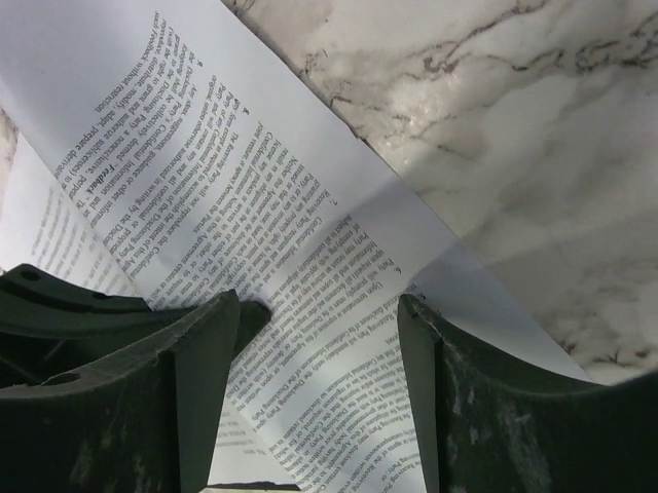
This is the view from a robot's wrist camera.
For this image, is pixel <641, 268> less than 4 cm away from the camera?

nope

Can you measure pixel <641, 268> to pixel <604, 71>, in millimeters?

My estimate is 52 mm.

